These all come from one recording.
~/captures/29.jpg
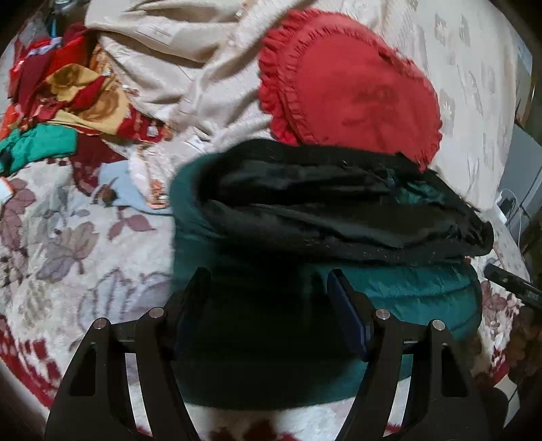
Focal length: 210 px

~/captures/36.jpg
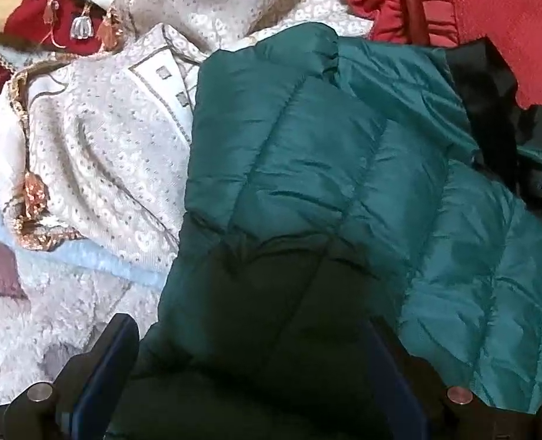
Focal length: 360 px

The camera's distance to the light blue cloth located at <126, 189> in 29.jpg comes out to 10.1 inches.
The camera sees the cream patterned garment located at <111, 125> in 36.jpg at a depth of 7.3 inches.
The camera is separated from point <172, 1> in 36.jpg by 8.8 inches.
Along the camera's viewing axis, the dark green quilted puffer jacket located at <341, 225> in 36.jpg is 6.7 inches out.
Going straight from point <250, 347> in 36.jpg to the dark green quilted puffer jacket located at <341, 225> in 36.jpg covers 2.8 inches.
